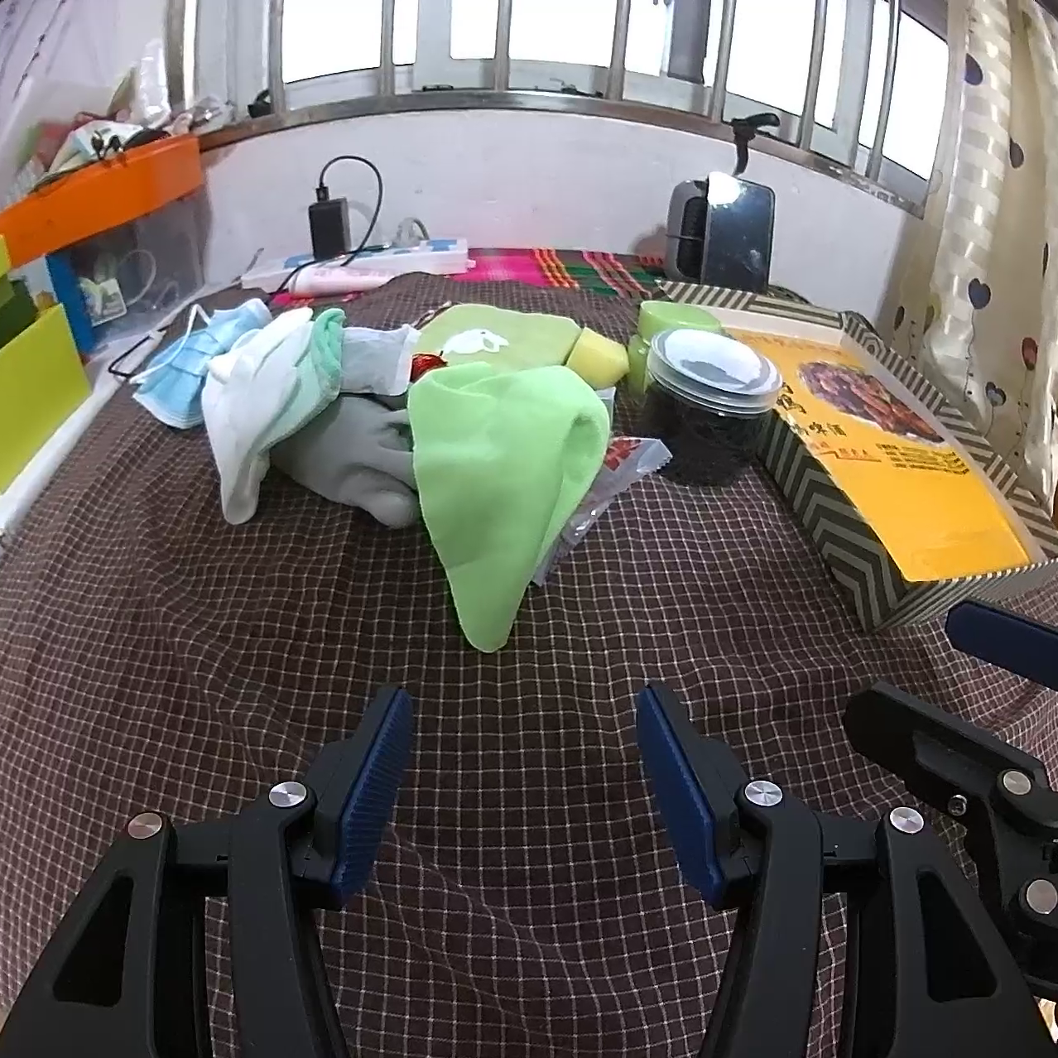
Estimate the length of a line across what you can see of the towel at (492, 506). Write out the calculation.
Physical size ≈ 5.8 cm
Endpoints: (422, 513), (582, 498)
Apparent size = √((582 − 422)² + (513 − 498)²) = 161 px
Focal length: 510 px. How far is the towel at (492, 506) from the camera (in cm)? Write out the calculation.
Depth = focal length × physical size / apparent size = 510 × 5.8 / 161 = 18.4 cm
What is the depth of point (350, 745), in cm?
9.1
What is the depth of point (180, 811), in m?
0.13
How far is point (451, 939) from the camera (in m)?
0.11
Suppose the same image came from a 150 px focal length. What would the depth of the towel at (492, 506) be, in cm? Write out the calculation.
Depth = focal length × physical size / apparent size = 150 × 5.8 / 161 = 5.4 cm
